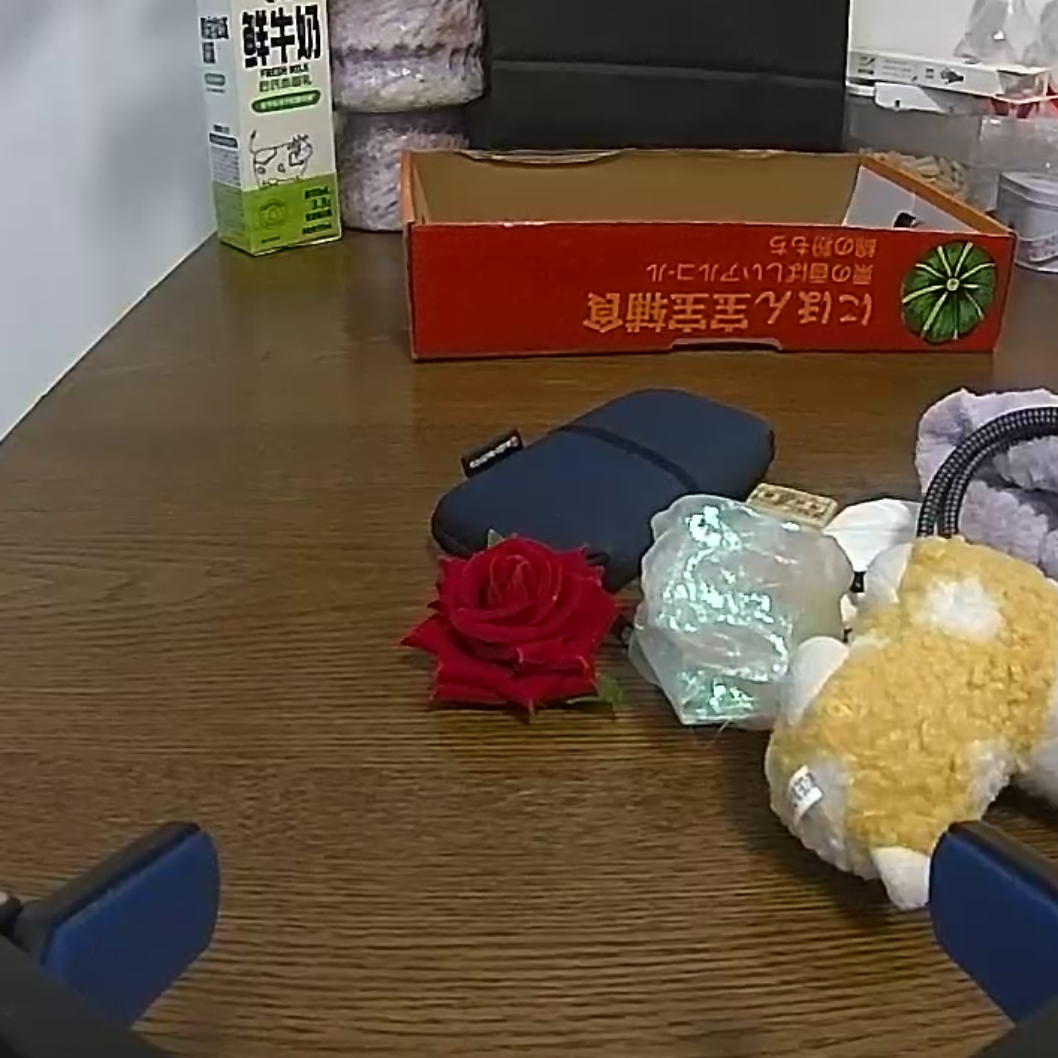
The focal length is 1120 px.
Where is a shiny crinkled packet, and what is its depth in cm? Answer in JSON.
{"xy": [732, 608], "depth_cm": 28.2}
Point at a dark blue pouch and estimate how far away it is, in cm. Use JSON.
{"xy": [605, 481], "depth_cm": 37.9}
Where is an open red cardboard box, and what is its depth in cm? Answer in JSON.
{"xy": [702, 294], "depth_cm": 54.7}
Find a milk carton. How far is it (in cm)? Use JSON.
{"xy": [271, 99], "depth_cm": 68.9}
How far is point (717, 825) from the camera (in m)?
0.28
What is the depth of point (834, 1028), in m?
0.22
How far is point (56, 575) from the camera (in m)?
0.37
